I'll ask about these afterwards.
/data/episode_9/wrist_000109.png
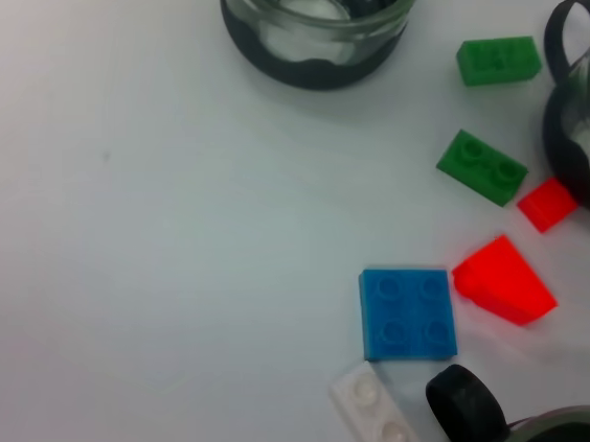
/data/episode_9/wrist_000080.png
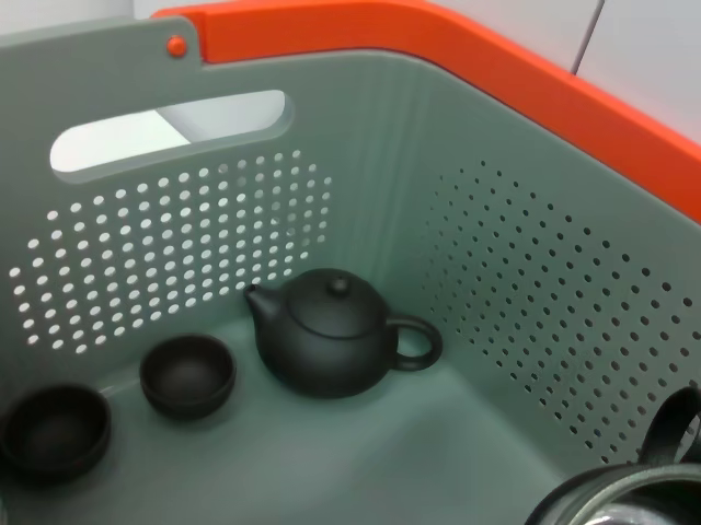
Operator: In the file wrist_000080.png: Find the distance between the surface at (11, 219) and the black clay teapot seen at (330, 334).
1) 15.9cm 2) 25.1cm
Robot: 1
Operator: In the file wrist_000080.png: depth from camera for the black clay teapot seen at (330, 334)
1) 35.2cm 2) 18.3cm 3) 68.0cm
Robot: 1
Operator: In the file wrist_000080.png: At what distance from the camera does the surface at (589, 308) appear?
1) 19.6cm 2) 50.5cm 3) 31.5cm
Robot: 3
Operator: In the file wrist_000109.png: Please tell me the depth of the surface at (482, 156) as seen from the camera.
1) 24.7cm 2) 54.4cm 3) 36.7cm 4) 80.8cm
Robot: 1
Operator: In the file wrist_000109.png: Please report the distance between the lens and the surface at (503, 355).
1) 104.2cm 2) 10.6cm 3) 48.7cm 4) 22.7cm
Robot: 4
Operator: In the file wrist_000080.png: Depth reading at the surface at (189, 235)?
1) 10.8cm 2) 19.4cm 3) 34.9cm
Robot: 3
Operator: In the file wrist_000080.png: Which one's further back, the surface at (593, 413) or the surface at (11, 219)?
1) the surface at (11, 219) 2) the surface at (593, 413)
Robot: 2
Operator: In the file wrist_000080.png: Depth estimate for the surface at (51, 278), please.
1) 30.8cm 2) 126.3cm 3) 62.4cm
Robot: 1
